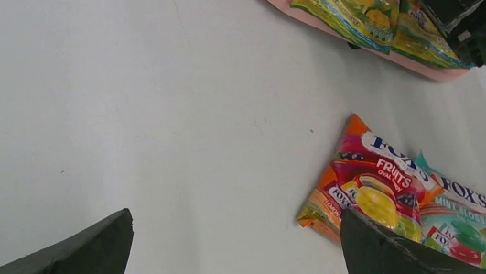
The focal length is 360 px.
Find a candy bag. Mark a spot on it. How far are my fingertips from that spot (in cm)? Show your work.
Where the fingertips would meet: at (234, 216), depth ≈ 14.9 cm
Candy bag: at (371, 178), depth ≈ 37.1 cm
Forward = object depth - fingertip depth = 37.1 - 14.9 = 22.2 cm
Right of the fingertips ≈ 13.9 cm
Down from the fingertips ≈ -1.4 cm
Straight-line distance = √(forward² + right² + down²) = √(22.2² + 13.9² + (-1.4)²) = 26.2 cm
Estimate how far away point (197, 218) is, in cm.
31.9
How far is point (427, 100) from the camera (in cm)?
50.2
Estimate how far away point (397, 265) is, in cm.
9.5
